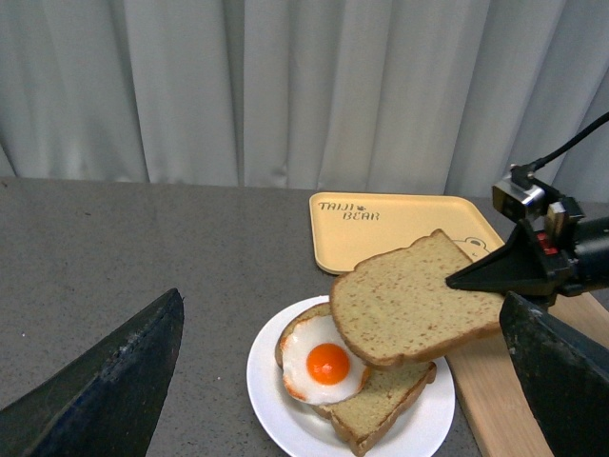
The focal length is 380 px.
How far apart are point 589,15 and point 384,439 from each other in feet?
2.31

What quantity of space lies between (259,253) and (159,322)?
0.49m

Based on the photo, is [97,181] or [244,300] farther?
[97,181]

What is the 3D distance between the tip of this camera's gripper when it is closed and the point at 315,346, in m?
0.26

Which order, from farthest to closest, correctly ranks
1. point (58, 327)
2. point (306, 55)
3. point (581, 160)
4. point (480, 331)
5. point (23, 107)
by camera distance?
point (581, 160) → point (23, 107) → point (306, 55) → point (58, 327) → point (480, 331)

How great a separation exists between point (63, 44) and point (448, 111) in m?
0.64

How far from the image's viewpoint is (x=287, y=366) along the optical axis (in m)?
0.34

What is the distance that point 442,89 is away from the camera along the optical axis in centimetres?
64.5

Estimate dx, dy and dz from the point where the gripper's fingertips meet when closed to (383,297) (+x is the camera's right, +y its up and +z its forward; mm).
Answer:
(59, -37, 231)

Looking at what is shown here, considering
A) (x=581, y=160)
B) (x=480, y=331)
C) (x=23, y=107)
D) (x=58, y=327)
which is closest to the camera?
(x=480, y=331)

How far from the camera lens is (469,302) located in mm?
310

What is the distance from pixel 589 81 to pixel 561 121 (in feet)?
0.24

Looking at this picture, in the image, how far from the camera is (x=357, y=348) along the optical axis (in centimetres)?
30.7

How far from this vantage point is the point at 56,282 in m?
0.49

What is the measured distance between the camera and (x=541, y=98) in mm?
679

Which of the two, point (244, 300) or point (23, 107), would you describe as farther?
point (23, 107)

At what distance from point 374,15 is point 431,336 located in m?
0.49

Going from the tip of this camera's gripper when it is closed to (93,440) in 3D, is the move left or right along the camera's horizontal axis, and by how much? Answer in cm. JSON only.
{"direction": "left", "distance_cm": 4.7}

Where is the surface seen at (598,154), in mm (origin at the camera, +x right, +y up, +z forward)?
(571, 155, 731)

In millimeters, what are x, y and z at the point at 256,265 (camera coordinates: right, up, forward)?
(-69, -44, 548)

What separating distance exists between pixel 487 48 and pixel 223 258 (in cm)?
55.3

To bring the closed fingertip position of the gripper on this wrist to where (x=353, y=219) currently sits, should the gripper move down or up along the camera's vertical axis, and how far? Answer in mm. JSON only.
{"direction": "up", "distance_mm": 45}

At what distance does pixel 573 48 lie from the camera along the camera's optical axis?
2.059 ft

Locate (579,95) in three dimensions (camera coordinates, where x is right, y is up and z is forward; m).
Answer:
(0.483, 0.243, 0.661)

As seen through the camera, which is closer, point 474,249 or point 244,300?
point 244,300

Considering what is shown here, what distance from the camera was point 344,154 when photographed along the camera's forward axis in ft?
2.31

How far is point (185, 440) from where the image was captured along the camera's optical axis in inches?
13.04
